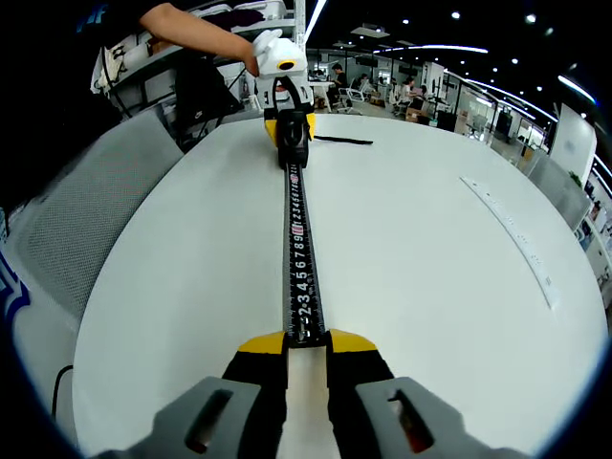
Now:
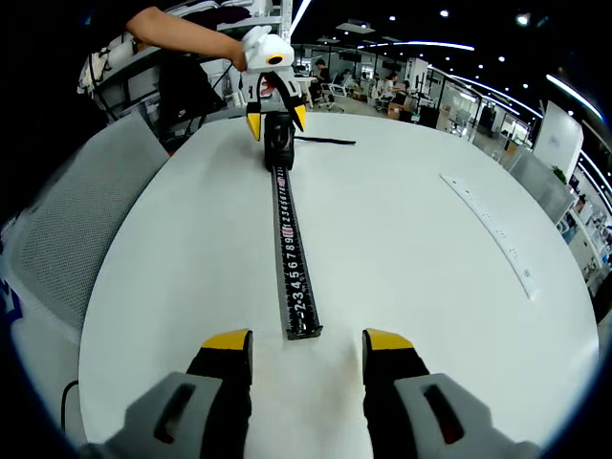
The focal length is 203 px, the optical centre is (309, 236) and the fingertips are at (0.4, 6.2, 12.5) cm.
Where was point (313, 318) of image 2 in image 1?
[318, 324]
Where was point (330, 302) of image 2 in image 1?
[339, 307]
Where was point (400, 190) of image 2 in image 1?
[419, 191]
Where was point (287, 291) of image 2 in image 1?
[291, 292]
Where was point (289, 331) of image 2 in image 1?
[290, 338]
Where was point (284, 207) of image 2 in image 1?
[295, 203]
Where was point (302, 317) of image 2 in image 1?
[306, 323]
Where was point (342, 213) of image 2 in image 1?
[358, 213]
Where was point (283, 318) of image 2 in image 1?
[285, 323]
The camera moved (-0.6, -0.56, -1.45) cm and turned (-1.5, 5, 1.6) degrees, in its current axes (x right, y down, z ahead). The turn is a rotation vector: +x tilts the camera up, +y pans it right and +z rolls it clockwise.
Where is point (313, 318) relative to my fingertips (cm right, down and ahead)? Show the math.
Same point in image 1: (318, 324)
Lens distortion: small
With the camera's turn undone = (318, 324) rotated by (1.5, -5, -1.6) degrees = (303, 318)
Disparity in x = 303 - 313 = -10 px
Pixels from centre = 303 - 309 = -6 px
Depth = (focal length * move right - pixels from centre * move ahead) / disparity = (203 * (-0.6) - (-6) * (-1.45)) / (-10) = (-121.8 - 8.7) / (-10) = -130.5 / (-10) = 13.1 cm
Right of the camera ≈ 0.3 cm
Down from the camera ≈ 5.6 cm
From the fingertips = (right, down, depth) - fingertips = (0.3, 5.6, 13.1) - (0.4, 6.2, 12.5) = (-0.1, -0.6, 0.6) cm
Would closing now pinch that exact spot? maybe
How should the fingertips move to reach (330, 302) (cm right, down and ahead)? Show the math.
Same point in image 1: (339, 307)
Lens distortion: small
With the camera's turn undone = (339, 307) rotated by (1.5, -5, -1.6) degrees = (323, 300)
Disparity in x = 323 - 330 = -7 px, too small to triangulate
Estimated depth ≈ 16.4 cm
Right of the camera ≈ 1.8 cm
Down from the camera ≈ 5.6 cm
From the fingertips = (right, down, depth) - fingertips = (1.8, 5.6, 16.4) - (0.4, 6.2, 12.5) = (1.4, -0.6, 3.9) cm
Would closing now pinch that exact spot? no
